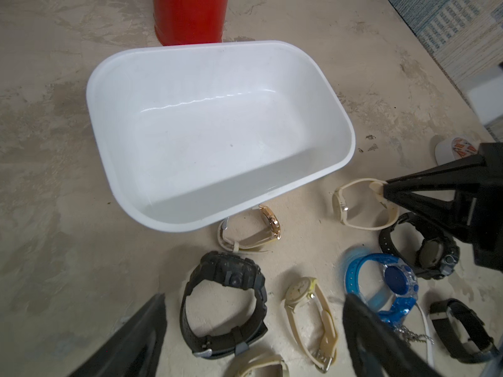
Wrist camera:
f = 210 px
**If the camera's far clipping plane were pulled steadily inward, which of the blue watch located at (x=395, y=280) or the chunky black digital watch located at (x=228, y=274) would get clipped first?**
The blue watch.

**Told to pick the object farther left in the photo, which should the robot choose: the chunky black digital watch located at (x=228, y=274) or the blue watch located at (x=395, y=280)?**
The chunky black digital watch.

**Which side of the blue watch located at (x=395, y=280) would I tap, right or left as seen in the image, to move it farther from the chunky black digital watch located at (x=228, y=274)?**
Left.

